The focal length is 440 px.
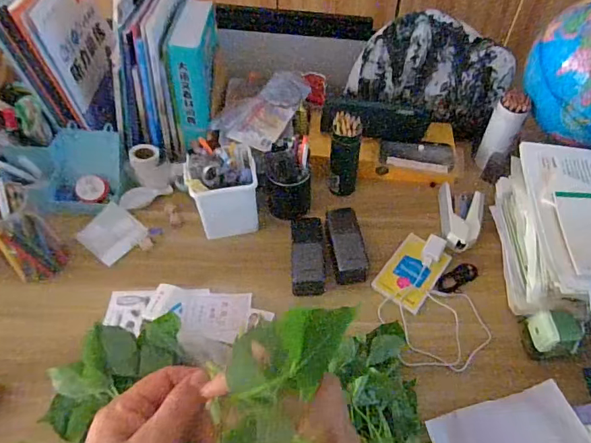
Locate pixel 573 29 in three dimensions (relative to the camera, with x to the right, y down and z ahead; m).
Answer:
(0.474, -0.328, 0.676)

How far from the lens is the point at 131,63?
2.419ft

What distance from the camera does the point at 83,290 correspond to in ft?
2.474

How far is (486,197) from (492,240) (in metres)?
0.099

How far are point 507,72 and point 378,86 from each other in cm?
26.6

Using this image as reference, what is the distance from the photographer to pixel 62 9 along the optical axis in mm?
770

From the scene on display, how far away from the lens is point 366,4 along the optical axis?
1310 mm

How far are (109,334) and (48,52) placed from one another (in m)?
0.466

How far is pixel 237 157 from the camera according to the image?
75.8 cm

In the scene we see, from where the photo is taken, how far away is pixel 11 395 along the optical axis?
25.43 inches

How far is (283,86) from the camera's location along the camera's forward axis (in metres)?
0.920

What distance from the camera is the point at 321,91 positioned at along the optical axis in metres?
0.929

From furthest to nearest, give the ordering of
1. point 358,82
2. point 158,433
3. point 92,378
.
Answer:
point 358,82 → point 92,378 → point 158,433

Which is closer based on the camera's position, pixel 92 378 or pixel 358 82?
pixel 92 378

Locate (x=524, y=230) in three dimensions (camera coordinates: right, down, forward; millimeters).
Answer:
(375, 15, 675)

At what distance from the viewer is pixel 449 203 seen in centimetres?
80.3

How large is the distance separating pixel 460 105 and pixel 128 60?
64.2 cm

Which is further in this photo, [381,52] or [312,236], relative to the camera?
[381,52]

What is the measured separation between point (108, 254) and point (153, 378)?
50.9cm

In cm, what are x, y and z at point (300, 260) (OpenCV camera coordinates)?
(1.2, 6.5, 74.4)

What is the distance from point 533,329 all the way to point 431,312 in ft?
0.517

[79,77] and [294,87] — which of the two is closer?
[79,77]

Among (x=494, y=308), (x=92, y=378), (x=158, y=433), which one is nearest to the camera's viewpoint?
(x=158, y=433)
